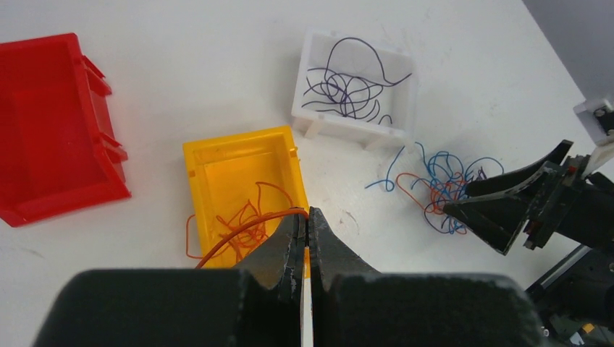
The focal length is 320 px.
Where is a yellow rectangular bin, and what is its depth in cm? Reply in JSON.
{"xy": [235, 160], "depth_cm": 41.4}
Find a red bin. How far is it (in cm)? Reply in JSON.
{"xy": [62, 155], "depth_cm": 37.6}
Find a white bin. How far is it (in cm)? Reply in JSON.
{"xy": [355, 61], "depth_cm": 43.2}
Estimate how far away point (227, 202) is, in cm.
40.4
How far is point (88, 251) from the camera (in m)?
0.37
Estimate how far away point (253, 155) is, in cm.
41.9
